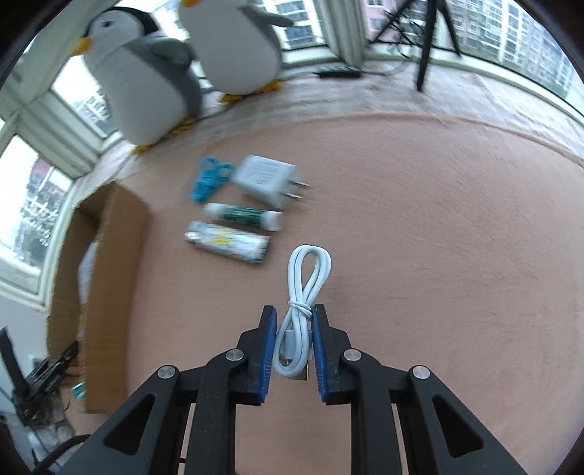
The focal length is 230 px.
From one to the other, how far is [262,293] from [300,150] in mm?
139

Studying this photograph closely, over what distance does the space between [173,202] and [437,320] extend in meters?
0.279

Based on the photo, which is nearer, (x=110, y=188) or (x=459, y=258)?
(x=459, y=258)

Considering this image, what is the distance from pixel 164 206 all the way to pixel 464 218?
305 mm

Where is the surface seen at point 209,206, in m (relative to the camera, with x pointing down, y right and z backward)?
(-0.043, -0.076, -0.192)

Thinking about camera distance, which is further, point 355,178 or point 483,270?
point 355,178

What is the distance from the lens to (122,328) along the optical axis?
0.185 metres

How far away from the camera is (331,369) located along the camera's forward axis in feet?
0.240

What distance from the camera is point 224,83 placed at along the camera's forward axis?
0.807ft

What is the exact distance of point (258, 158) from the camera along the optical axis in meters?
0.184

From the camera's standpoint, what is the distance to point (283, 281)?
0.538ft

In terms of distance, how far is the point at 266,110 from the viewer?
9.81 inches

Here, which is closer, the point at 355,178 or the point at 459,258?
the point at 459,258

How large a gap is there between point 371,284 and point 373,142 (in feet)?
0.443

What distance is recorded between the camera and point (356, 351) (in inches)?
3.10

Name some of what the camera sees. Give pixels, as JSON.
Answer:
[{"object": "coiled white cable", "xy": [301, 311]}]

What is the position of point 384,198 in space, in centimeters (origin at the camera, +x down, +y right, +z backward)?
(-4.4, 7.2, -16.5)

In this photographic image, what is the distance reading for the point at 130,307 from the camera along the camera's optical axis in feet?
0.654
